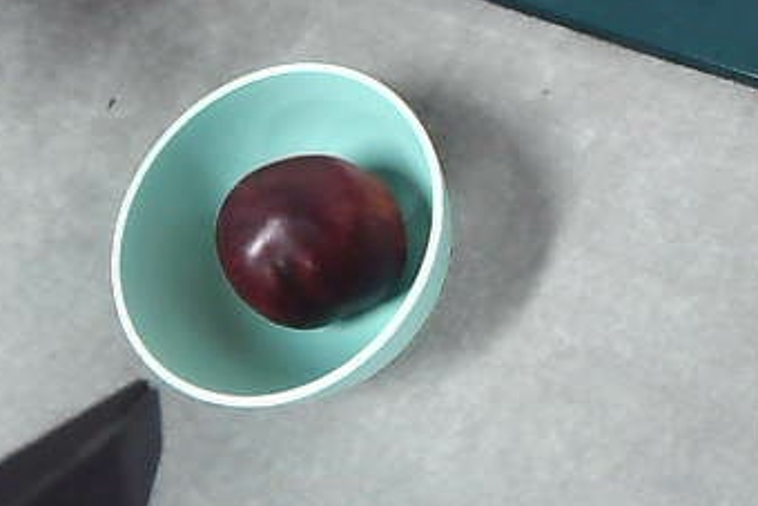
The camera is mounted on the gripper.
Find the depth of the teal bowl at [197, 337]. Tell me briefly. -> 13.6 inches.
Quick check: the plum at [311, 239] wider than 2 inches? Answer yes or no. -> Yes.
